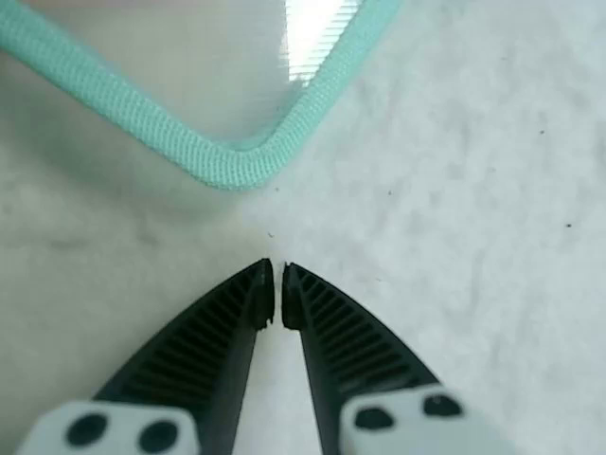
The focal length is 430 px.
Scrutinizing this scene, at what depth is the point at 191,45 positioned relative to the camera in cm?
14.2

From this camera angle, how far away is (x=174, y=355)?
9.5cm

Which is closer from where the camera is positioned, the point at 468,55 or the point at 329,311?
the point at 329,311

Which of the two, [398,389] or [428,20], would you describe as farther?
[428,20]

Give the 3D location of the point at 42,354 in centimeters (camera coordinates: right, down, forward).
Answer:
(-8.3, 3.9, 13.1)

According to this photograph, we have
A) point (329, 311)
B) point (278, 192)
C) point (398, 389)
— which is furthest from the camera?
point (278, 192)

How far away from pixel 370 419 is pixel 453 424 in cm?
1.4

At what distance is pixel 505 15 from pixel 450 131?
45mm

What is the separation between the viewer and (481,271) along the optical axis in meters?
0.15

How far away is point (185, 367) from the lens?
9.2cm

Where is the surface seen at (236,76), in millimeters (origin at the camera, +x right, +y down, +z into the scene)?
(-25, -50, 141)

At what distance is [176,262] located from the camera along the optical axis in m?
0.14

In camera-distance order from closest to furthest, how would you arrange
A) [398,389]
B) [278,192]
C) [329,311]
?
[398,389] < [329,311] < [278,192]

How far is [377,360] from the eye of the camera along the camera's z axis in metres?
0.09

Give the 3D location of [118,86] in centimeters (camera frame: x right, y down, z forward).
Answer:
(-6.0, -4.4, 13.3)

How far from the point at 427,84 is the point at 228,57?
69mm

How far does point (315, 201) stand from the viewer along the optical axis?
0.14m

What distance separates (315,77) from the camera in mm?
143

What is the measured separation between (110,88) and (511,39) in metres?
0.14

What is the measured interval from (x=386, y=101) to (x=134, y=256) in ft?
0.32

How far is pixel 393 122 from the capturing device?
5.95 inches

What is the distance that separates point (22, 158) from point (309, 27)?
0.10 metres

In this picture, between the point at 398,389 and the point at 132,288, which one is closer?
the point at 398,389
